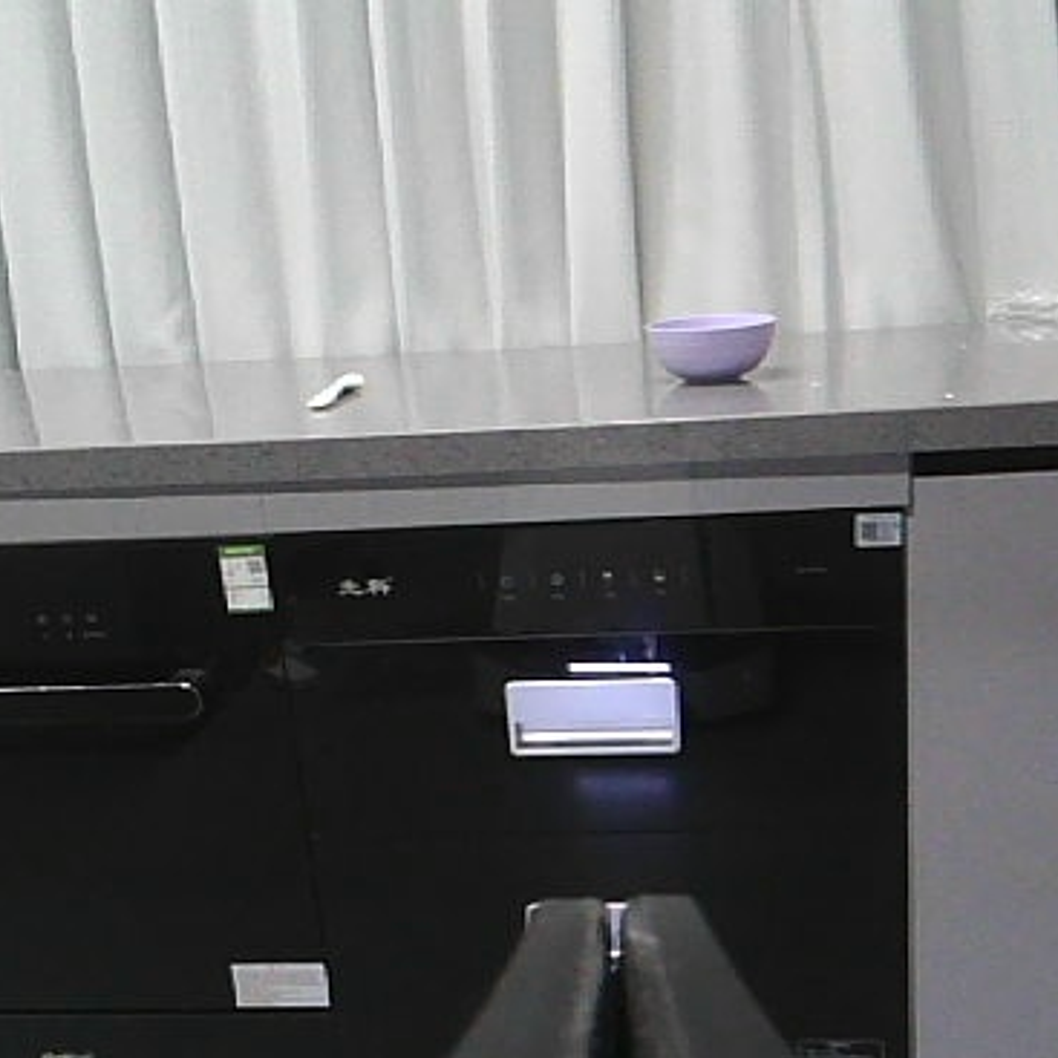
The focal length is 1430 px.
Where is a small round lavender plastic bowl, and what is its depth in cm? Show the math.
Pixel: (713, 347)
Edge pixels: (652, 347), (768, 347)
Size in the image = 768 − 652 = 116 px
Actual size ≈ 11.5 cm
Distance from the camera = focal length × actual size / size in the image = 1430 × 11.5 / 116 = 141.8 cm
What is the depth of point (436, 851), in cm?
141.7
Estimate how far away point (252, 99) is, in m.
1.769
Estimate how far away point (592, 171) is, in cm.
172.2
